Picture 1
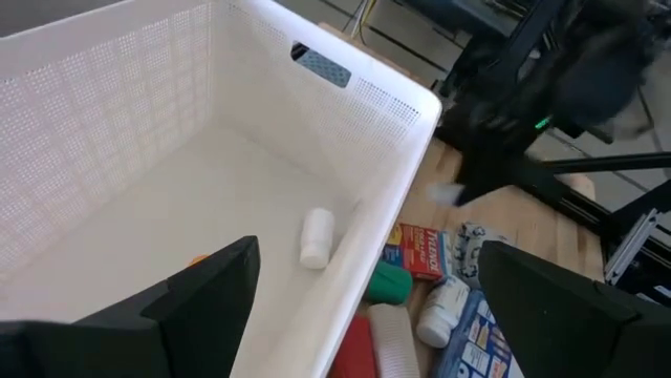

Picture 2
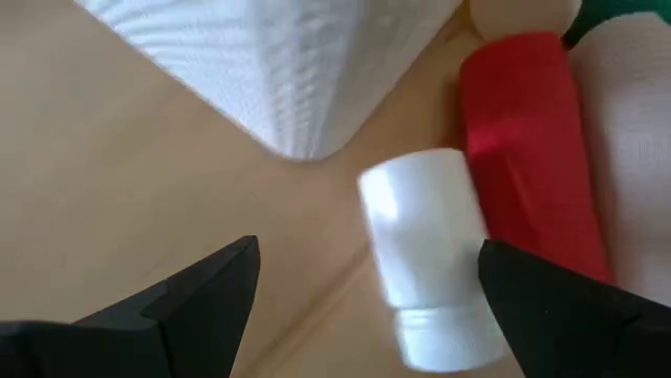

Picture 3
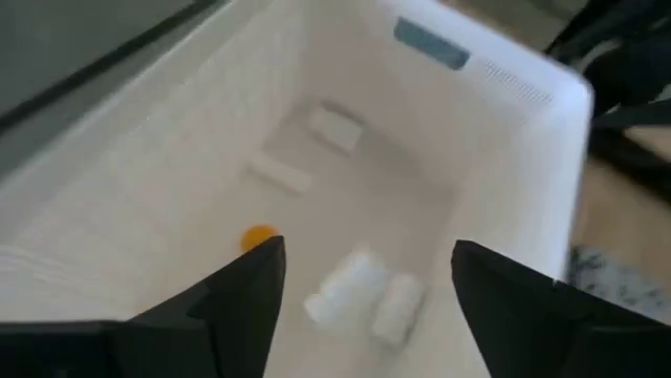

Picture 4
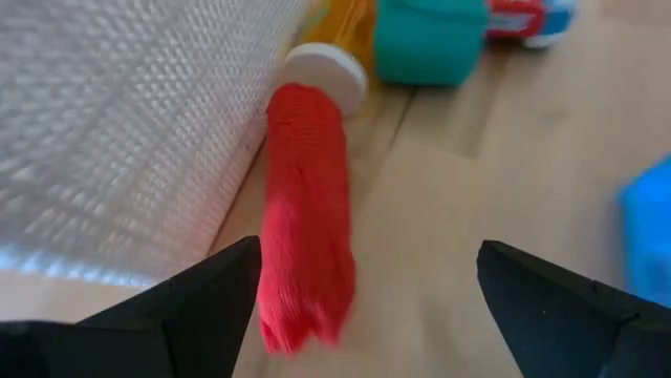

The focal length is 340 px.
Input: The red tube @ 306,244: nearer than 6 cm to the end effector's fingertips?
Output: yep
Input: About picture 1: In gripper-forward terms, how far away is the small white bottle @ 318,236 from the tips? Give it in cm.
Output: 29.7 cm
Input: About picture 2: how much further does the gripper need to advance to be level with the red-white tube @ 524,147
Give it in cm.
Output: 2.8 cm
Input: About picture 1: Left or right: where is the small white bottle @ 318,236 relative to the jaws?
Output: left
